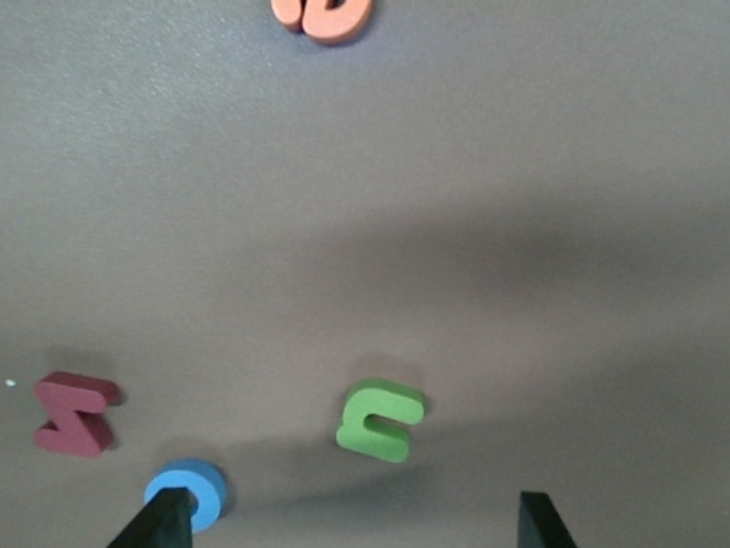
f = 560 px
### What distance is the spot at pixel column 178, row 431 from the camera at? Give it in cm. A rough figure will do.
approximately 19 centimeters

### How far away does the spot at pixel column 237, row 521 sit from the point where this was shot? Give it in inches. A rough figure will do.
approximately 8 inches

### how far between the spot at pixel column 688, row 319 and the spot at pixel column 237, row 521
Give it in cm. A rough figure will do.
approximately 16 centimeters

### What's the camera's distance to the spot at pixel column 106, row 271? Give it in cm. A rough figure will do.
approximately 17 centimeters

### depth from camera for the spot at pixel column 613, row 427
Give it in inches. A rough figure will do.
approximately 7 inches

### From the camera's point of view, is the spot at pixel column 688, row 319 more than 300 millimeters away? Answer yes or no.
no

